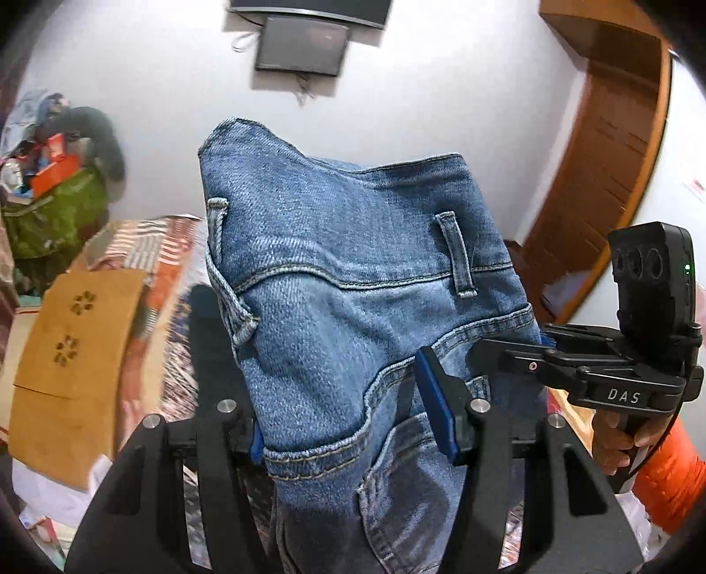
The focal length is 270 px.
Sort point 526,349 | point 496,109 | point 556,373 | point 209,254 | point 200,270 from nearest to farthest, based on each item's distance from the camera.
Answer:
point 209,254 → point 556,373 → point 526,349 → point 200,270 → point 496,109

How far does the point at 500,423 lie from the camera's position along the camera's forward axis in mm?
67

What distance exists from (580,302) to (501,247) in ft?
4.995

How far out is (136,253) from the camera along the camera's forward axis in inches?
23.52

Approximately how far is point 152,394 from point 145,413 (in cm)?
3.3

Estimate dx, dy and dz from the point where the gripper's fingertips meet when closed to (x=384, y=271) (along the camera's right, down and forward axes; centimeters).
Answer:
(1.5, -4.2, 0.2)

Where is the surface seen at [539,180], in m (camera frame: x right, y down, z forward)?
(1.632, -0.918, 1.839)

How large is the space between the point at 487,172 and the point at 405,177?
1939mm

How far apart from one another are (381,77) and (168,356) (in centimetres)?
146.1

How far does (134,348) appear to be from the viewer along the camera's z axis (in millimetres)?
410

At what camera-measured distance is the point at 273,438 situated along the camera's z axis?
70 mm

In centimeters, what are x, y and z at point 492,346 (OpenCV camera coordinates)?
(8.2, 3.7, 14.3)

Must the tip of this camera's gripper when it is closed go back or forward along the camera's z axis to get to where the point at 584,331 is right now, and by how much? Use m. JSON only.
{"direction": "forward", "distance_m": 0.034}

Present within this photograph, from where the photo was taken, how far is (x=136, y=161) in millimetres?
956

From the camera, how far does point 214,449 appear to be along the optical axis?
2.31 inches

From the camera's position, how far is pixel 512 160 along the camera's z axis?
164.2cm

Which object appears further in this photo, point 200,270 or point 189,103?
point 189,103

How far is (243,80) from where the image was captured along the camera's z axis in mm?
921

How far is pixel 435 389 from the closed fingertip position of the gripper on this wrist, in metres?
0.049

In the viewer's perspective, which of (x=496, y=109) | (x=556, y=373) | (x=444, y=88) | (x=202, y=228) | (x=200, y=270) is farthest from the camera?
(x=496, y=109)

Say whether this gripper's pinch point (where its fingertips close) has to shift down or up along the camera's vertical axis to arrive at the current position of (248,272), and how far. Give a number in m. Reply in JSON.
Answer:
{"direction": "up", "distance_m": 0.039}

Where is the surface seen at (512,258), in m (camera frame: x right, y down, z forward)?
(1.391, -0.232, 2.075)

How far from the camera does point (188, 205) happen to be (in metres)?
1.251

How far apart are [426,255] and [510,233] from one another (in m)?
2.520

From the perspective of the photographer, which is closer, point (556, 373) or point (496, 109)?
point (556, 373)

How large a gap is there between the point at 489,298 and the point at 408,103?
58.48 inches

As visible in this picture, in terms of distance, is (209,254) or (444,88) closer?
(209,254)
